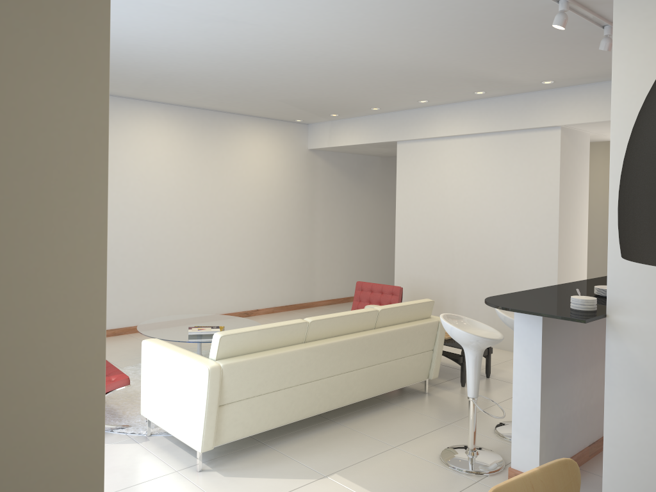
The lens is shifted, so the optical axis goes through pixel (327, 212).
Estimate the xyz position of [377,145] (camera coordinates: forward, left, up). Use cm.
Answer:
(907, -79, 107)

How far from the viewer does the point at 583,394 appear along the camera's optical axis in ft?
13.1

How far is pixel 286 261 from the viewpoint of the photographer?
9533mm

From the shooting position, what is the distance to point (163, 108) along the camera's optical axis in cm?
797

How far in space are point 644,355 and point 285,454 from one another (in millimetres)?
2442

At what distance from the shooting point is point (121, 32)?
4.72 m

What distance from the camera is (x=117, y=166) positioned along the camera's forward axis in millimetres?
7544

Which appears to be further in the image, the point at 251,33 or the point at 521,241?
the point at 521,241

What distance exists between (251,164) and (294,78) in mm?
2923

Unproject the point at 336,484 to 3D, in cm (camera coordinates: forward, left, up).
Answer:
(362, -6, -174)

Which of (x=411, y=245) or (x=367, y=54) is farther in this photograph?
(x=411, y=245)

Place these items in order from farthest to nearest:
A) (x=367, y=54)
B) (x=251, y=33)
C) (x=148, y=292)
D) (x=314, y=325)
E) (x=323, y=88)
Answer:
(x=148, y=292) > (x=323, y=88) > (x=367, y=54) > (x=251, y=33) > (x=314, y=325)

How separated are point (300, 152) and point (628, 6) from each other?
697 centimetres

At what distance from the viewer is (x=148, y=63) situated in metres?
5.76

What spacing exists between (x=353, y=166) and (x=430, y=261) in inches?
125

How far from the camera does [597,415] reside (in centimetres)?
416

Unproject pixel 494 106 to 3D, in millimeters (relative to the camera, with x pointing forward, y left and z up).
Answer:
(7181, -2105, 1340)

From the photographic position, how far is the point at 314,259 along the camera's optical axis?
9.97 meters

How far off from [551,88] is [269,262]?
16.4ft

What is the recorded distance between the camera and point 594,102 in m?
6.28

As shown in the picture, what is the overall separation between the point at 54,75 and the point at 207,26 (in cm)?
321

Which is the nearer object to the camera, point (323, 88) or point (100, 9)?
point (100, 9)

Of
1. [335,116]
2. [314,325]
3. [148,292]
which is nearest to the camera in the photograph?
[314,325]
